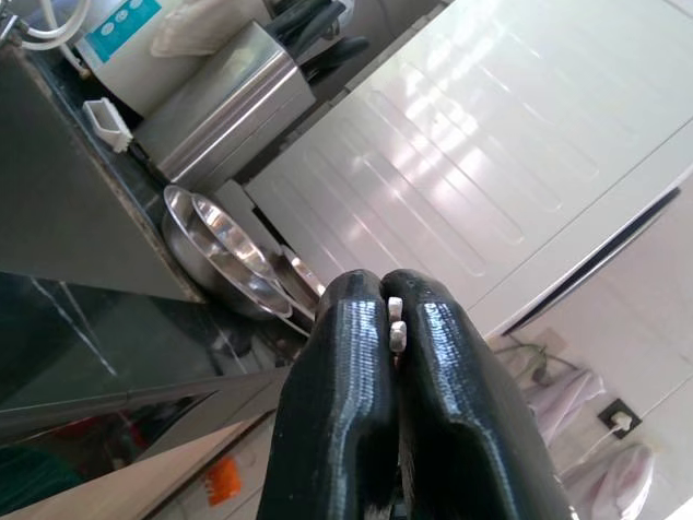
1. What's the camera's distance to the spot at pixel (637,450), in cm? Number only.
97.4
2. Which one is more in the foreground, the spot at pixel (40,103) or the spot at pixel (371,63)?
spot at pixel (40,103)
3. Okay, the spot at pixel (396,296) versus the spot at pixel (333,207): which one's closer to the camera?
spot at pixel (396,296)
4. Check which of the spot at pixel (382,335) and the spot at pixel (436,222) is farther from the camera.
spot at pixel (436,222)
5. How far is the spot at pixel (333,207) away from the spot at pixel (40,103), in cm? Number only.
48.6
